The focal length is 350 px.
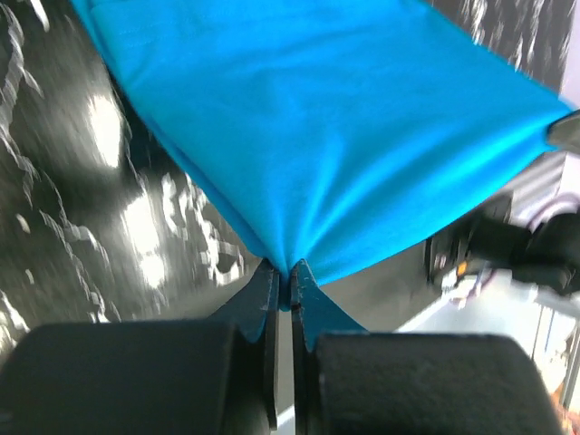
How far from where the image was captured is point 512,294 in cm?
63.5

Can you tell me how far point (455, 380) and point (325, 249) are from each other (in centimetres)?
11.9

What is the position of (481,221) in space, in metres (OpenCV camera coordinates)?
(0.241, 0.001, 0.445)

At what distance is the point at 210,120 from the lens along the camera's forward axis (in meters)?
0.176

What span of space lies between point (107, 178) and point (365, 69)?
6.53 inches

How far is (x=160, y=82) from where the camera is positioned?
7.25 inches

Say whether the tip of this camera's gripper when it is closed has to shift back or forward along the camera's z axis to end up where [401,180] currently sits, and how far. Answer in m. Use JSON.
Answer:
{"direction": "forward", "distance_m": 0.027}

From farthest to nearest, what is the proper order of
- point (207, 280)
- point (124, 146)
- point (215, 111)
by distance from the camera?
point (207, 280), point (124, 146), point (215, 111)

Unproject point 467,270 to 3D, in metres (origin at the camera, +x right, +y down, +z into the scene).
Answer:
(0.243, 0.068, 0.485)

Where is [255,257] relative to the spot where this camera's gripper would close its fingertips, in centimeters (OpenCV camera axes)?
(-2.7, 1.0, 12.9)

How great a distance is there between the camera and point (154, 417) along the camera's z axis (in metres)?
0.030

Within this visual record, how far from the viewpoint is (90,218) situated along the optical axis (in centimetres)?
20.2

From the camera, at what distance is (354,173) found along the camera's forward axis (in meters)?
0.171

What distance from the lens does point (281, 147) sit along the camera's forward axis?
171 mm

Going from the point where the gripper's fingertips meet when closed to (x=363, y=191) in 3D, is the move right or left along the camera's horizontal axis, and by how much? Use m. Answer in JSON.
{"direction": "right", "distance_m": 0.036}

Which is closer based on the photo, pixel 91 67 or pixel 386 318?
pixel 91 67

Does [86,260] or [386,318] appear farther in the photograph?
[386,318]

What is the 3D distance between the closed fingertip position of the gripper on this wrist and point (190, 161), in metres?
0.066

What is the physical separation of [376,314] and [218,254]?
21.4 centimetres

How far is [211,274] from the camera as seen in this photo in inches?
10.17

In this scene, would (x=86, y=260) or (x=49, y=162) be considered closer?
(x=49, y=162)

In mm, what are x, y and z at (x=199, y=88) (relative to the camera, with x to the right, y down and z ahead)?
(-48, -70, 186)

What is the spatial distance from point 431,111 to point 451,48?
6.7 cm

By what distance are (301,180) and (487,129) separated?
121 mm

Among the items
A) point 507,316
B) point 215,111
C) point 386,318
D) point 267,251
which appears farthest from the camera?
point 507,316

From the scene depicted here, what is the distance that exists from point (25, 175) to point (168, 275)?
10.0cm

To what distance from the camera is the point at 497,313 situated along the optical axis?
0.612m
